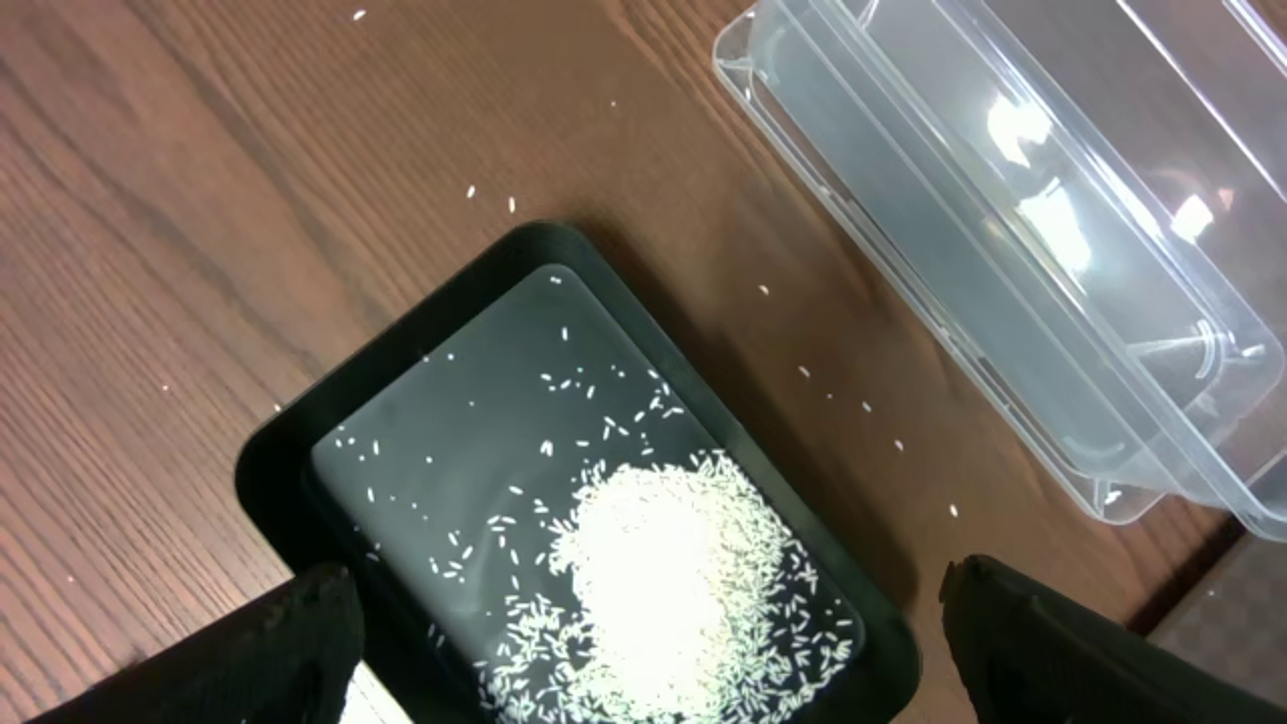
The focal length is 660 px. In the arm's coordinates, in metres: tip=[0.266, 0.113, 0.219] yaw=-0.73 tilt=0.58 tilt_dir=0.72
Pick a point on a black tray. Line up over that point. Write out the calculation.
Black tray: at (306, 505)
Going straight down, the gripper lands at: (608, 484)
Offset right in the picture ≈ -0.144 m
Offset up in the picture ≈ -0.010 m
Picture right, in the arm's axes = (cos(yaw), sin(yaw)) = (cos(-0.73), sin(-0.73)) = (0.745, -0.667)
Picture up, in the arm's axes = (-sin(yaw), cos(yaw)) = (0.667, 0.745)
Move = offset right × picture right + offset up × picture up = -0.144 × (0.745, -0.667) + (-0.010) × (0.667, 0.745) = (-0.114, 0.089) m
Goal = tip + move = (0.266, 0.113) + (-0.114, 0.089) = (0.152, 0.202) m
Distance to move = √((-0.114)² + 0.089²) = 0.145 m
Already lined up (within 0.02 m)? 0.145 ≥ 0.02, so no
